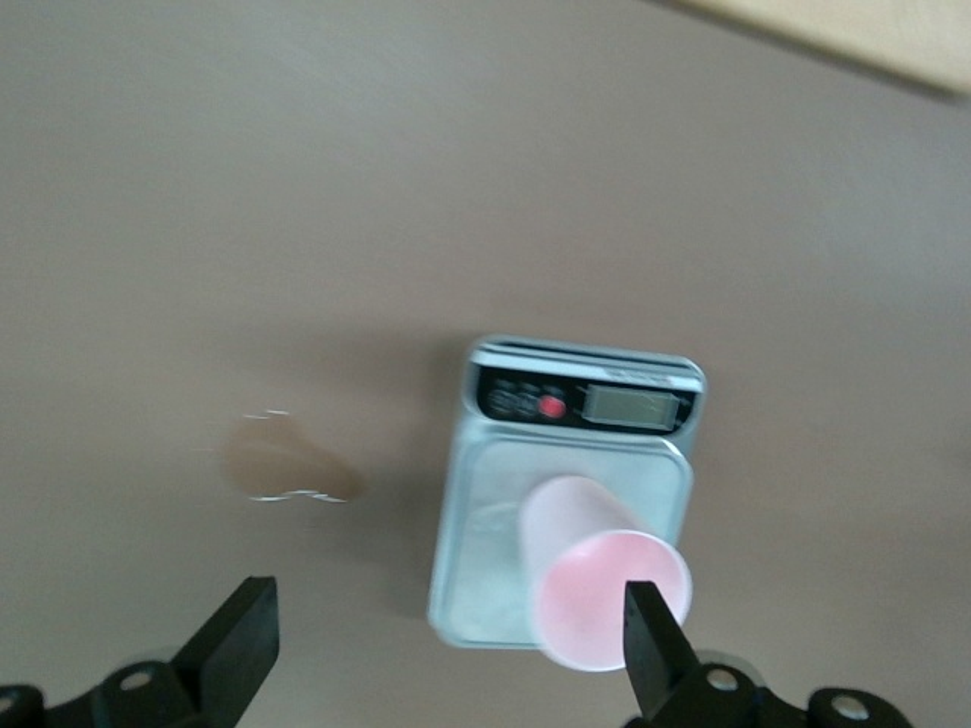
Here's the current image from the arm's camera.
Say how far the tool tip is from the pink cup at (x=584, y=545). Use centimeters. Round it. around 13 cm
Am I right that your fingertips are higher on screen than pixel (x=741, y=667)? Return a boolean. true
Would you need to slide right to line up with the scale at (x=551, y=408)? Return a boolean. true
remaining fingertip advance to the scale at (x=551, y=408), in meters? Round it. around 0.19 m
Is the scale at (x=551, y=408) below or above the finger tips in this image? above
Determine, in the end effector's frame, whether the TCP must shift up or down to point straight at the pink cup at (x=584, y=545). down
